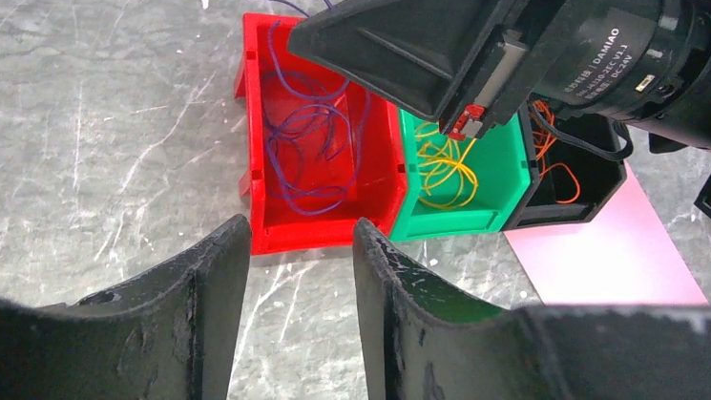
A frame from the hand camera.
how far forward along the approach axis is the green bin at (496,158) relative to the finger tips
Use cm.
About 17.3 centimeters.
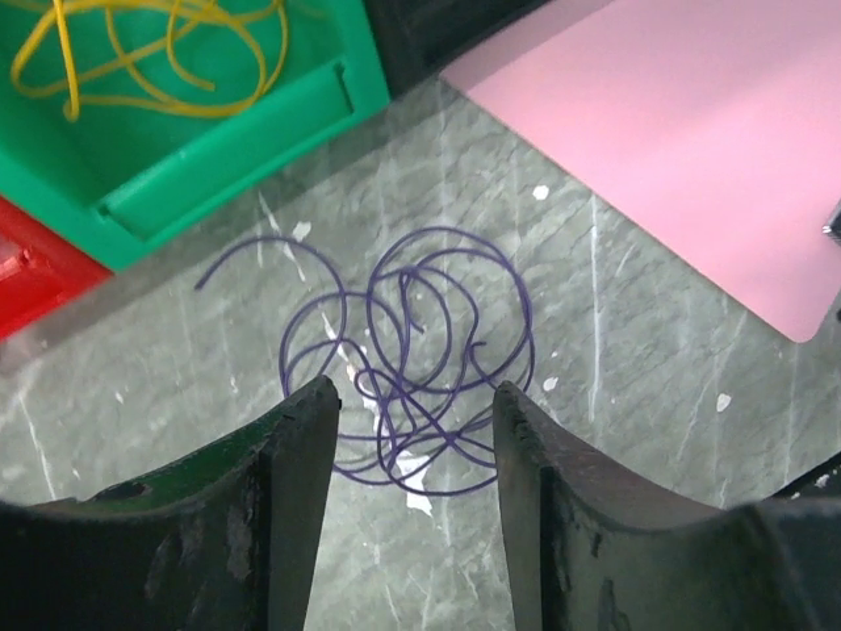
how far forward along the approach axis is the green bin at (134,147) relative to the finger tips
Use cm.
About 11.1 centimeters.
